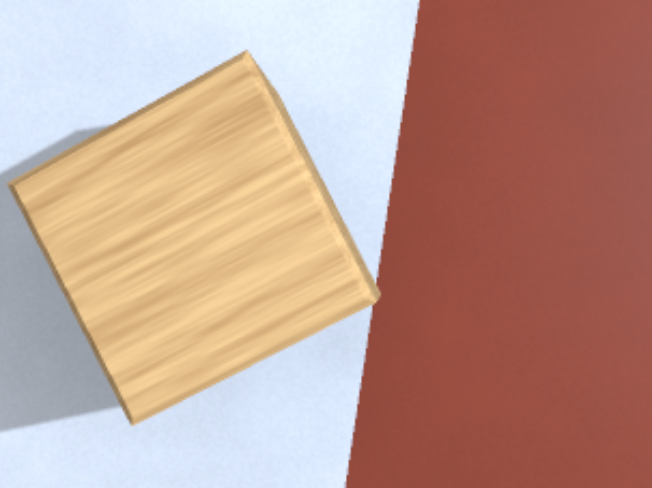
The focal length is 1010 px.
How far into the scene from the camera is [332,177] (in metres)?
0.192

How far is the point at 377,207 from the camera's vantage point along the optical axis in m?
0.192

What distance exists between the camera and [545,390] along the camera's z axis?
189 millimetres

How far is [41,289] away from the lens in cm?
19.6

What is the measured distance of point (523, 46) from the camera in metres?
0.191

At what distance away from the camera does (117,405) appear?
0.639 feet

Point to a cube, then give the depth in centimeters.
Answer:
(194, 239), 15.1 centimeters
